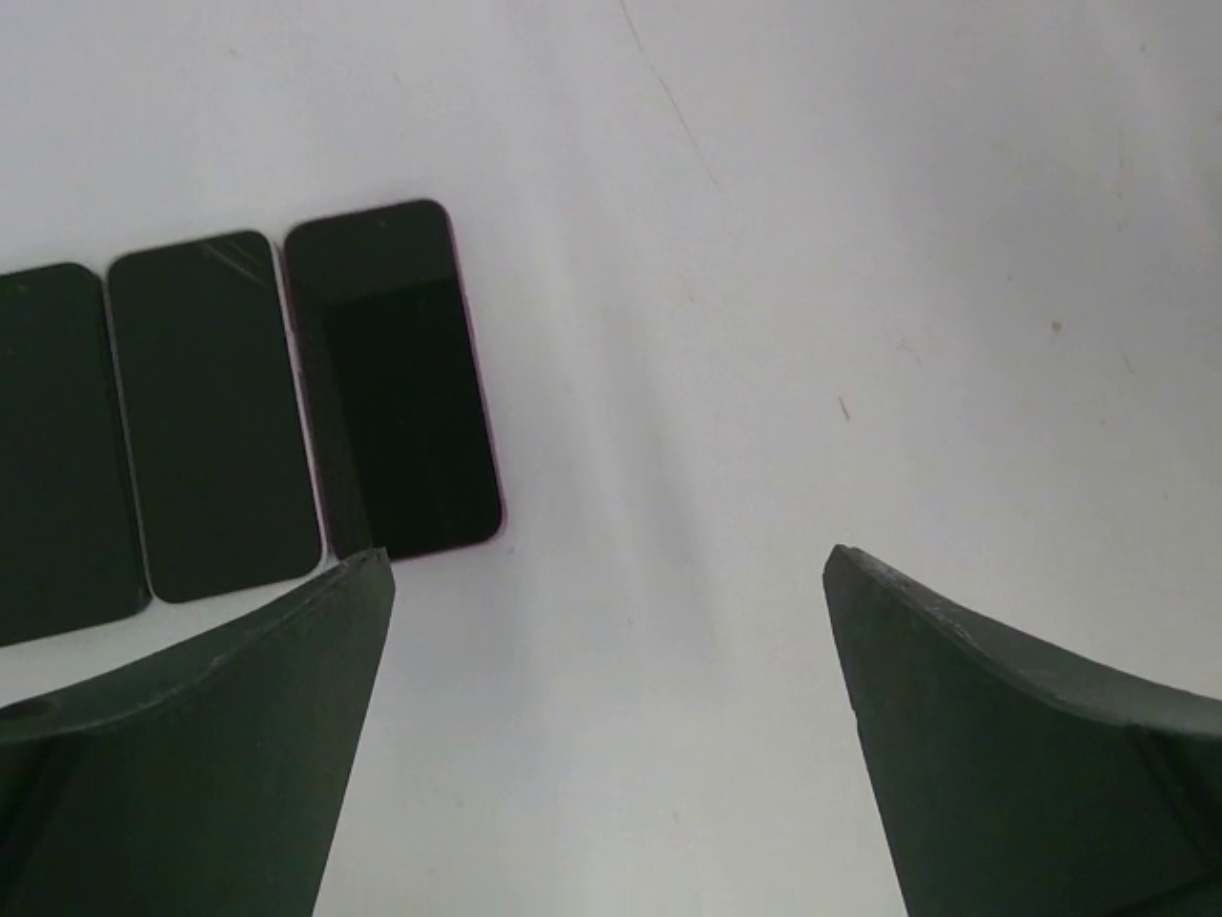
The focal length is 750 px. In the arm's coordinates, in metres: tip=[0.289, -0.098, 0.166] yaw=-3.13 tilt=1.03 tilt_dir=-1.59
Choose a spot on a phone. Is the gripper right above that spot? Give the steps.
Phone: pixel (226, 507)
Going straight down, the gripper lands at: (599, 566)
Offset right in the image ≈ -0.152 m
Offset up in the image ≈ 0.026 m
Image right, in the arm's axes = (cos(yaw), sin(yaw)) = (cos(-3.13), sin(-3.13)) = (-1.000, -0.012)
Image up, in the arm's axes = (-sin(yaw), cos(yaw)) = (0.012, -1.000)
Move = offset right * image right + offset up * image up = -0.152 * (-1.000, -0.012) + 0.026 * (0.012, -1.000) = (0.152, -0.024) m
New position = tip + move = (0.289, -0.098) + (0.152, -0.024) = (0.441, -0.122) m
Distance to move = sqrt(0.152^2 + (-0.024)^2) = 0.154 m
Lined up (within 0.02 m)? 0.154 >= 0.02, so no
